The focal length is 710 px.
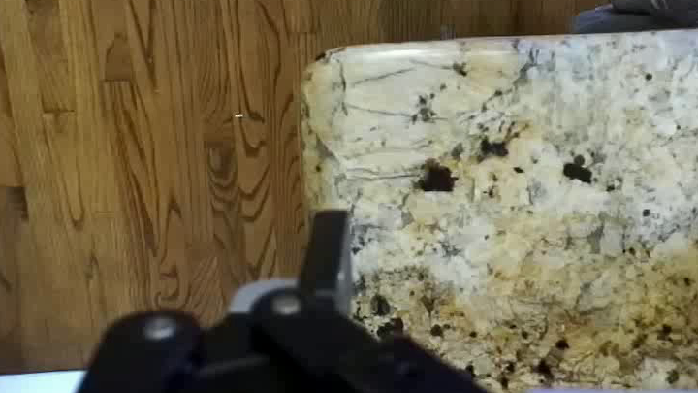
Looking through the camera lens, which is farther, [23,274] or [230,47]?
[23,274]

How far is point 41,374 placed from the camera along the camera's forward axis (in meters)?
1.499

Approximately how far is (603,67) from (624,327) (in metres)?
0.152

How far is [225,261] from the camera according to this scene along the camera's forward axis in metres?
1.418

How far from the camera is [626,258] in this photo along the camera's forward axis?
15.56 inches

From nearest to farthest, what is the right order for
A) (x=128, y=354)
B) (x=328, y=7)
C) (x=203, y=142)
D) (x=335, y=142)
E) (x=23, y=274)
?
1. (x=128, y=354)
2. (x=335, y=142)
3. (x=328, y=7)
4. (x=203, y=142)
5. (x=23, y=274)

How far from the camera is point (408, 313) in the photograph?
41.4 cm

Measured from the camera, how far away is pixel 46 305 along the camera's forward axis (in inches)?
57.87

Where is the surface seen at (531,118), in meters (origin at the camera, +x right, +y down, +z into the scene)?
(0.100, -0.043, 0.382)

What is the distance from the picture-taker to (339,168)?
0.398m

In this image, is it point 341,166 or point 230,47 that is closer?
point 341,166

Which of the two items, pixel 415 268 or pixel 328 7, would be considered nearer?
pixel 415 268

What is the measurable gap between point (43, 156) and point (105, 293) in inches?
11.36

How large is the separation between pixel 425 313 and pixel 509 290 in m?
0.051

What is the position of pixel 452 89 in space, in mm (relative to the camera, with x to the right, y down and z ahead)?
(56, -58, 382)

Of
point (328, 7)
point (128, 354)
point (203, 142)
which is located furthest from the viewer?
point (203, 142)

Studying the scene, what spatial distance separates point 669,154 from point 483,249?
116 millimetres

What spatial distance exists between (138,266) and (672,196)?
3.976ft

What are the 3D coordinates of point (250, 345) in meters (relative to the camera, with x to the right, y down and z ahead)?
(-0.015, 0.024, 0.115)

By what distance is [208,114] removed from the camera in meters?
1.349

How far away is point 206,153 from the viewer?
4.487 feet

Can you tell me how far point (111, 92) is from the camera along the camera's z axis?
1.355 metres

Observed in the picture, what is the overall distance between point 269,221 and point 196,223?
5.51 inches
